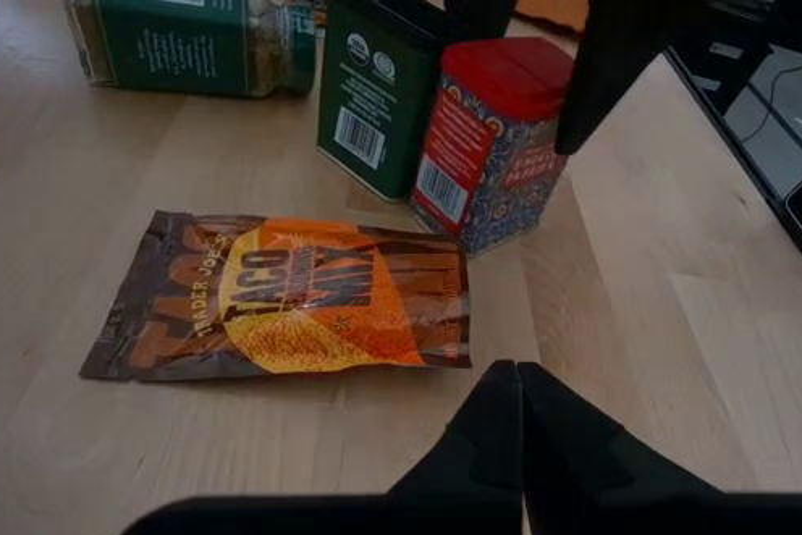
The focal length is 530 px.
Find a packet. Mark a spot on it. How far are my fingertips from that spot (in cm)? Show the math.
Where the fingertips would meet: at (520, 387), depth ≈ 11.0 cm
Packet: at (259, 296), depth ≈ 19.0 cm
Ahead = object depth - fingertip depth = 19.0 - 11.0 = 8.0 cm
Right of the fingertips ≈ -8.8 cm
Down from the fingertips ≈ -1.9 cm
Total distance = √(ahead² + right² + down²) = √(8.0² + (-8.8)² + (-1.9)²) = 12.0 cm
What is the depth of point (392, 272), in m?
0.198
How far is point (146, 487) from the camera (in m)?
0.146
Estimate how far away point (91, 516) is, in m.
0.138
